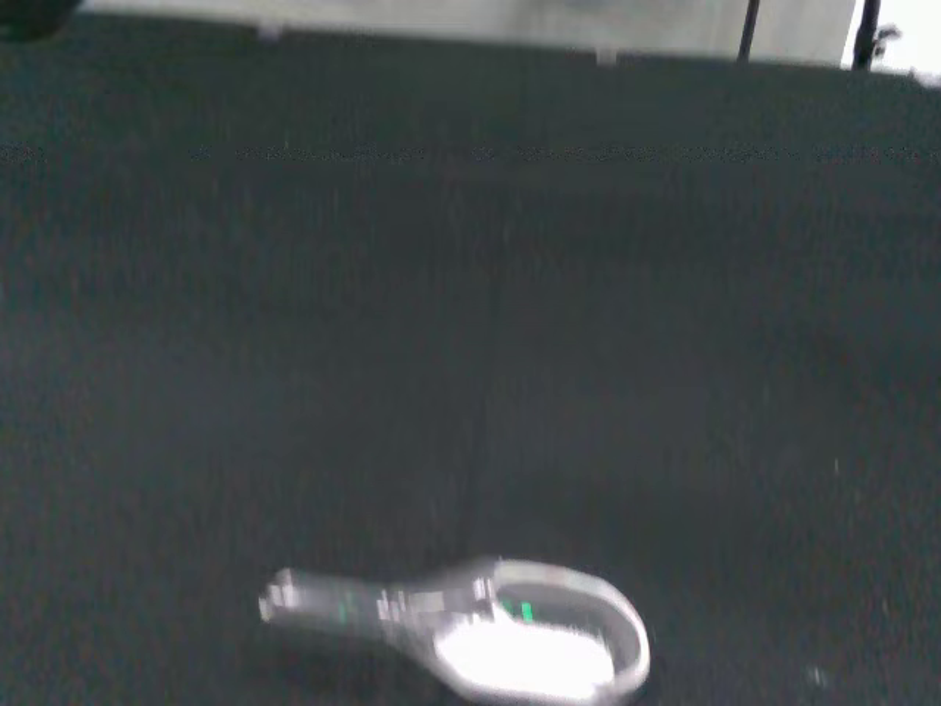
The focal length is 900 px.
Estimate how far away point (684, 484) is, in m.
0.331
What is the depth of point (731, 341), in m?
0.415
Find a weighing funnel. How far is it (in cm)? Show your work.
Position in the image: (484, 633)
Opposite edges: (308, 631), (646, 631)
Apparent span = 646 - 308 = 338 px
True span ≈ 10.0 cm
Depth = focal length × true span / apparent span = 900 × 10.0 / 338 = 26.6 cm
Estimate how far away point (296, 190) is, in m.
0.526
